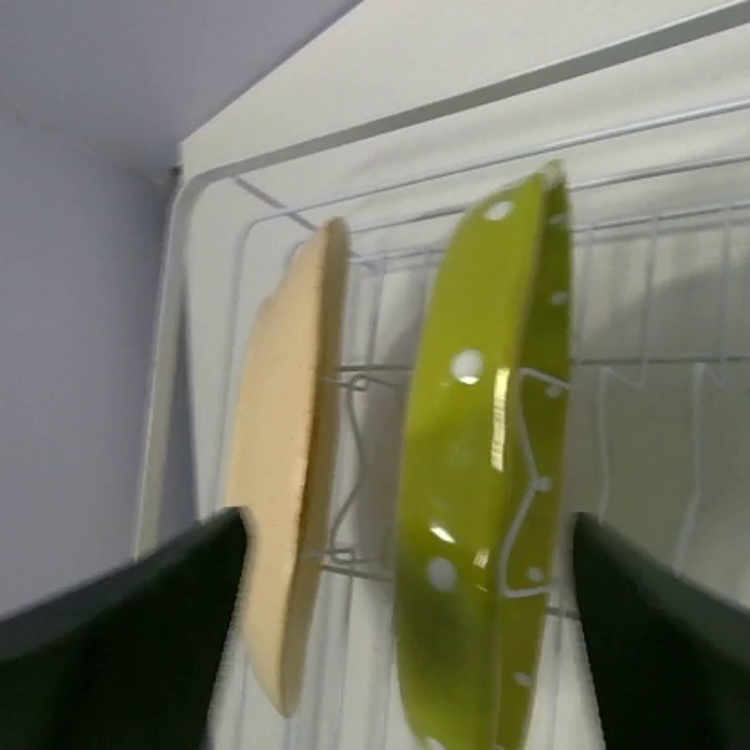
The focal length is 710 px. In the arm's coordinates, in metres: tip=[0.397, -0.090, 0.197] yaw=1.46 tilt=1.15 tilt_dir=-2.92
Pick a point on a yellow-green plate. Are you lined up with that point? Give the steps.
Yellow-green plate: at (491, 489)
Spot straight below the gripper: (414, 521)
Error right in the image ≈ 0.019 m
Error up in the image ≈ 0.006 m
Image right, in the arm's axes = (cos(yaw), sin(yaw)) = (cos(1.46), sin(1.46)) = (0.111, 0.994)
Image up, in the arm's axes = (-sin(yaw), cos(yaw)) = (-0.994, 0.111)
Move = error right * image right + error up * image up = 0.019 * (0.111, 0.994) + 0.006 * (-0.994, 0.111) = (-0.004, 0.020) m
New position = tip + move = (0.397, -0.090) + (-0.004, 0.020) = (0.393, -0.070) m
Length of the move = sqrt((-0.004)^2 + 0.020^2) = 0.02040 m
Lined up (within 0.02 m)? 0.02040 >= 0.02, so no
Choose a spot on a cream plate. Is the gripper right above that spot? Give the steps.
Cream plate: at (289, 489)
Spot straight below the gripper: (414, 521)
Error right in the image ≈ -0.069 m
Error up in the image ≈ 0.012 m
Image right, in the arm's axes = (cos(yaw), sin(yaw)) = (cos(1.46), sin(1.46)) = (0.111, 0.994)
Image up, in the arm's axes = (-sin(yaw), cos(yaw)) = (-0.994, 0.111)
Move = error right * image right + error up * image up = -0.069 * (0.111, 0.994) + 0.012 * (-0.994, 0.111) = (-0.020, -0.067) m
New position = tip + move = (0.397, -0.090) + (-0.020, -0.067) = (0.377, -0.157) m
Length of the move = sqrt((-0.020)^2 + (-0.067)^2) = 0.070 m
Lined up (within 0.02 m)? 0.070 >= 0.02, so no
